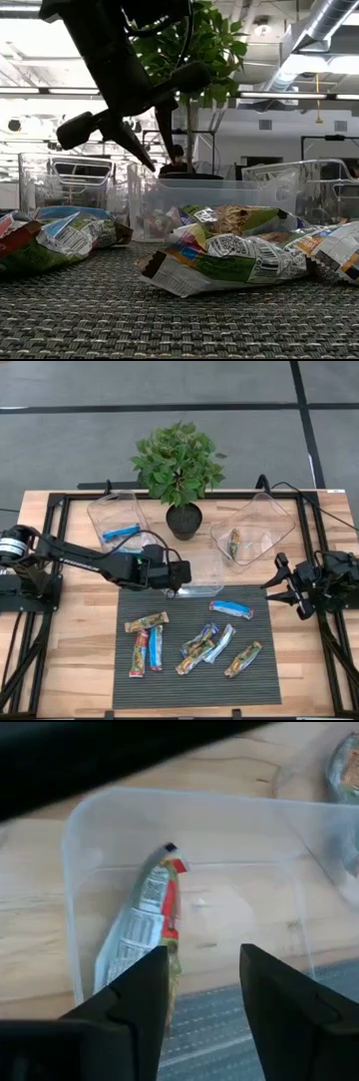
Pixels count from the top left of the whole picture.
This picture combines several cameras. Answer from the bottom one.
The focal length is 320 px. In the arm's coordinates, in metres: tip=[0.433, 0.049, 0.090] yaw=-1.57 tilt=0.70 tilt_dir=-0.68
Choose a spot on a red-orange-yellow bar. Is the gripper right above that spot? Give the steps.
Red-orange-yellow bar: pixel (145, 916)
Going straight down, the gripper lands at: (122, 962)
Error right in the picture ~ 0.001 m
Error up in the picture ~ 0.022 m
Picture right, in the arm's axes = (cos(yaw), sin(yaw)) = (cos(-1.57), sin(-1.57)) = (0.001, -1.000)
Picture up, in the arm's axes = (-sin(yaw), cos(yaw)) = (1.000, 0.001)
Move = error right * picture right + error up * picture up = 0.001 * (0.001, -1.000) + 0.022 * (1.000, 0.001) = (0.022, -0.001) m
New position = tip + move = (0.433, 0.049) + (0.022, -0.001) = (0.455, 0.048) m
Distance to move = sqrt(0.022**2 + (-0.001)**2) = 0.022 m
Lined up (within 0.02 m)? 0.022 >= 0.02, so no
